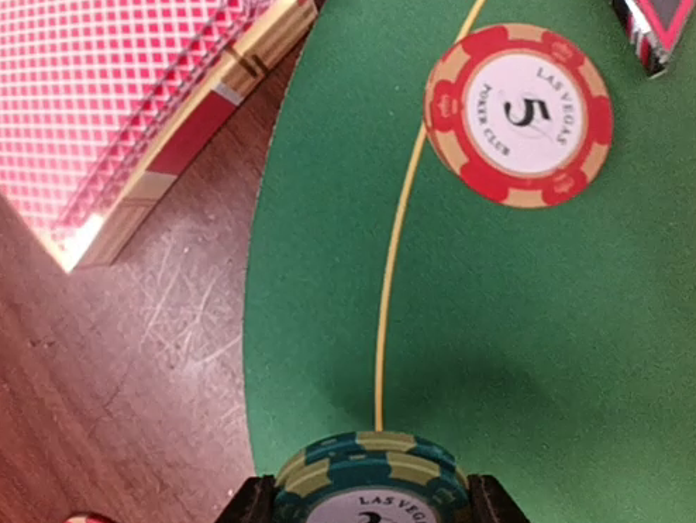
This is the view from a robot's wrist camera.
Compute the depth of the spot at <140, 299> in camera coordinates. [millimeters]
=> About 126 millimeters.
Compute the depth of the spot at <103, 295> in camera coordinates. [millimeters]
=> About 127 millimeters.
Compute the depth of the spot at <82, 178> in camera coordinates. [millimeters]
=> About 87 millimeters.
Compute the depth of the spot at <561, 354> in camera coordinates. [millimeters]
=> About 116 millimeters.
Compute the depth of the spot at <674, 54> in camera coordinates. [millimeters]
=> About 104 millimeters.
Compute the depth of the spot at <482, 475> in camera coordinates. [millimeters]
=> About 90 millimeters.
